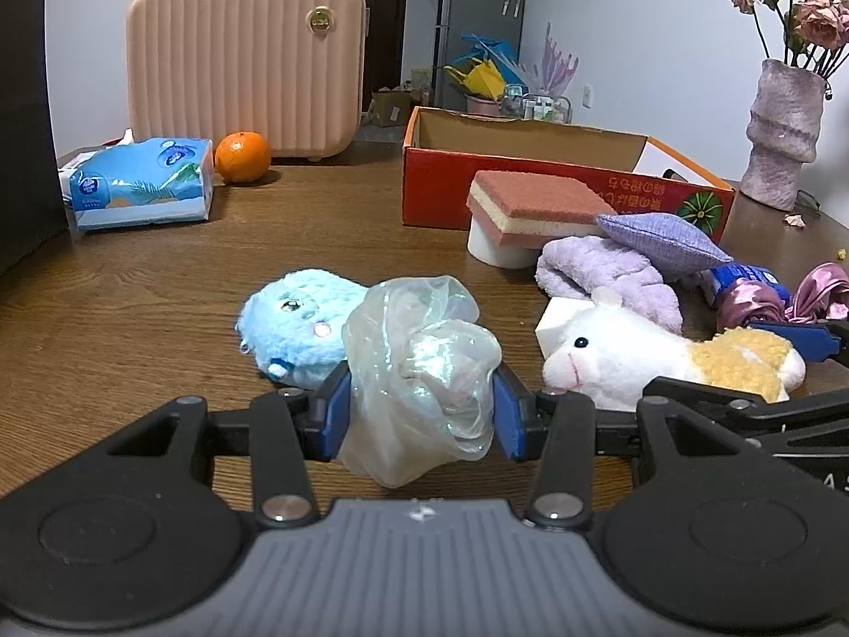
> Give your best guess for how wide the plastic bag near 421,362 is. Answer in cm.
Somewhere near 3.8 centimetres.
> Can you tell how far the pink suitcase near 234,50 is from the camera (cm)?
46.9 centimetres or so.
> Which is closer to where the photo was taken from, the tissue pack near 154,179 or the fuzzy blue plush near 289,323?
The fuzzy blue plush is closest.
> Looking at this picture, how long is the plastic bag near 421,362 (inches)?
I'd guess 2.4 inches.
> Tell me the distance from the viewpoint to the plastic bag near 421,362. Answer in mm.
It's roughly 122 millimetres from the lens.
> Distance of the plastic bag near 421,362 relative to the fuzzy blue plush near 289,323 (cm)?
roughly 10.9 centimetres
